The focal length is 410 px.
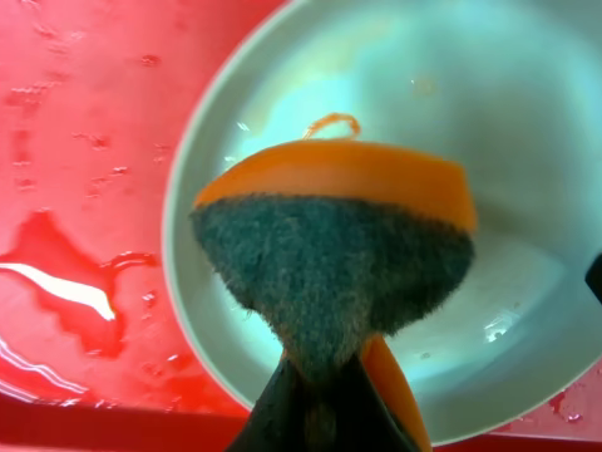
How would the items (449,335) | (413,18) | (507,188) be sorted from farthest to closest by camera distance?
(449,335), (507,188), (413,18)

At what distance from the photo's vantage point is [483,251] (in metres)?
0.159

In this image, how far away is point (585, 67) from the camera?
0.132 meters

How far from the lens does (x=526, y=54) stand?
0.130m

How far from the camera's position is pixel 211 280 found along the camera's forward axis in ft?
0.501

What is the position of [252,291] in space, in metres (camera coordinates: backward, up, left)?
(-0.080, -0.013, 0.009)

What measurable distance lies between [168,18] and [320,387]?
4.52 inches

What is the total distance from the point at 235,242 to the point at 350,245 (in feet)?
0.077

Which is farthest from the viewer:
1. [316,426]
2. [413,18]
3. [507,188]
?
[507,188]

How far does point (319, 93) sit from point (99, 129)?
0.238 ft

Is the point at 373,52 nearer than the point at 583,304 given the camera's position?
Yes

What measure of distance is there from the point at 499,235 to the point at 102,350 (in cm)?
16.5

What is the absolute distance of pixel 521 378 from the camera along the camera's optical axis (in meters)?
0.165

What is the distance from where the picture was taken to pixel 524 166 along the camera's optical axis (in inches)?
5.72

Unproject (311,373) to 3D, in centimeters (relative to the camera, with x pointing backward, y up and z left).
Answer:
(-7.5, -2.7, -0.2)

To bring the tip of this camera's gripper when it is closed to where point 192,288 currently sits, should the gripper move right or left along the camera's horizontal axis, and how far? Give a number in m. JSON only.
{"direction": "left", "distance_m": 0.045}

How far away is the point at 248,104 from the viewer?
0.438 ft

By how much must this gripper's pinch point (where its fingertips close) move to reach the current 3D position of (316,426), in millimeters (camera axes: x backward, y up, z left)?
(23, -2, 1)

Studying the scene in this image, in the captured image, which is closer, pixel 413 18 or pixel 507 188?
pixel 413 18

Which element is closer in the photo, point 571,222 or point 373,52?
point 373,52

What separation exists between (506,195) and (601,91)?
4.7 cm

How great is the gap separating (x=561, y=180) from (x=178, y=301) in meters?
0.153

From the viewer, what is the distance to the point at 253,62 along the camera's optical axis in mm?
129

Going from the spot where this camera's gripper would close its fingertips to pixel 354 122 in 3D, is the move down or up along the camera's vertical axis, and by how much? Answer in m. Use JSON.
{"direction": "up", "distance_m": 0.068}

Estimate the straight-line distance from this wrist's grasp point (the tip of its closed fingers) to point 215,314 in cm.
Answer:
7.0

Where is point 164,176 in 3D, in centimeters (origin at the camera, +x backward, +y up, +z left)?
(-14.3, 1.7, 4.7)

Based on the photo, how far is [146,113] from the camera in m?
0.135
